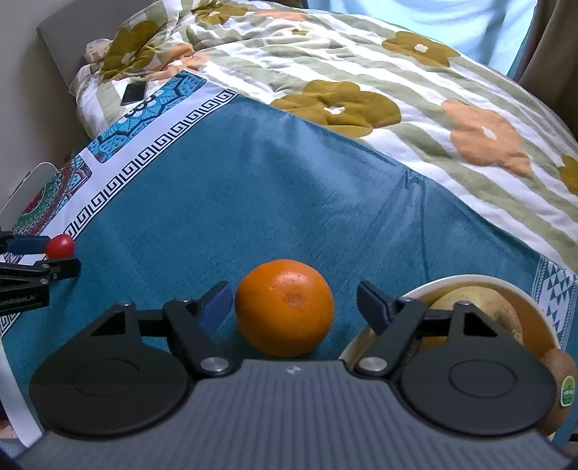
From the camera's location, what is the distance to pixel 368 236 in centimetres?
21.0

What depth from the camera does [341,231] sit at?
0.21 meters

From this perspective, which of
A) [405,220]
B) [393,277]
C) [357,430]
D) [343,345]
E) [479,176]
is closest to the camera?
[357,430]

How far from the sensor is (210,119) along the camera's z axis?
0.965ft

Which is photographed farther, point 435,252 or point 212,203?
point 212,203

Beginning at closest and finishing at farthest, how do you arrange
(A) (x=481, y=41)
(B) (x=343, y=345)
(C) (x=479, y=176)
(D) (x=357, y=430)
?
(D) (x=357, y=430) → (B) (x=343, y=345) → (C) (x=479, y=176) → (A) (x=481, y=41)

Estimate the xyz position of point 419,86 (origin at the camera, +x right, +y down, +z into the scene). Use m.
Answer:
(0.363, -0.385, 0.637)

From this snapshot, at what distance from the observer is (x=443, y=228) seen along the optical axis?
20.9cm

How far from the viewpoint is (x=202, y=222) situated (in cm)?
22.3

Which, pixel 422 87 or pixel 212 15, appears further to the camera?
pixel 212 15

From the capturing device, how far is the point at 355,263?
0.20 meters

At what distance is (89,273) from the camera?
198 millimetres

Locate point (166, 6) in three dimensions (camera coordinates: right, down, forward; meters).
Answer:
(-0.475, -0.813, 0.686)

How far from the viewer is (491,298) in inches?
4.53

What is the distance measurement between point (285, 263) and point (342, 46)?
925 mm

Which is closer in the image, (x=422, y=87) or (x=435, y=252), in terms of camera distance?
(x=435, y=252)

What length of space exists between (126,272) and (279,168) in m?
0.17

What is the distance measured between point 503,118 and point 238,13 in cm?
112.9

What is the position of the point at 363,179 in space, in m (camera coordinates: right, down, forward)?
(0.066, -0.038, 0.238)

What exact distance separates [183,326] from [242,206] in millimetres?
161

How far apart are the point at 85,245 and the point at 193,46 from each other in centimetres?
97.3

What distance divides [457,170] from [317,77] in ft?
1.49

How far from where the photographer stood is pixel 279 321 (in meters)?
0.14
